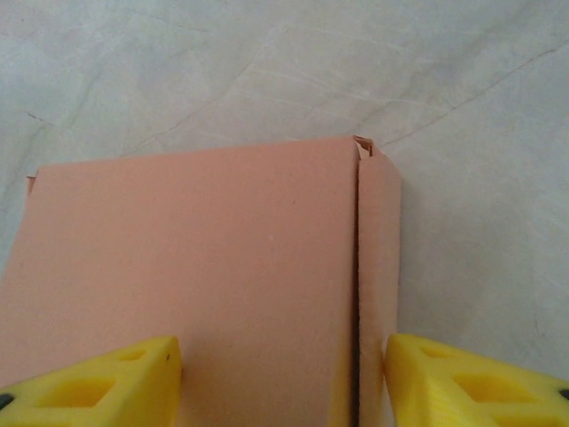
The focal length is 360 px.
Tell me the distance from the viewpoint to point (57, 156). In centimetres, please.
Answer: 22
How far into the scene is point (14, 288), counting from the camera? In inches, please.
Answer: 5
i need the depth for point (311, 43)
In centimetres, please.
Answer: 15
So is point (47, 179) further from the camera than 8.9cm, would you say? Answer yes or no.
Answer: yes
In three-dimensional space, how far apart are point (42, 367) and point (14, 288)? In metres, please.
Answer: 0.04
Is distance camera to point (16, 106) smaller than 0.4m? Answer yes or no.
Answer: yes
